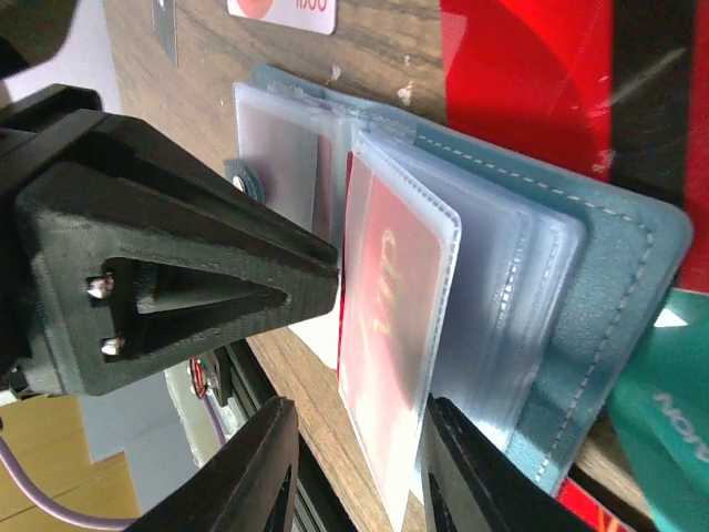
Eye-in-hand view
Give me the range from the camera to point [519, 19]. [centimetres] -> Looks like 7.7 centimetres.
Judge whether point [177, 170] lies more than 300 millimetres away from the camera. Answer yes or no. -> No.
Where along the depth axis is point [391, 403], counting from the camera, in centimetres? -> Point [391, 403] sits about 10.6 centimetres away.
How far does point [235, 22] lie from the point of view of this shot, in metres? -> 0.181 metres from the camera.
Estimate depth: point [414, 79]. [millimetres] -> 104 millimetres, roughly.
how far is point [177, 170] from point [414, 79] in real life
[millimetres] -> Estimated: 69 millimetres.
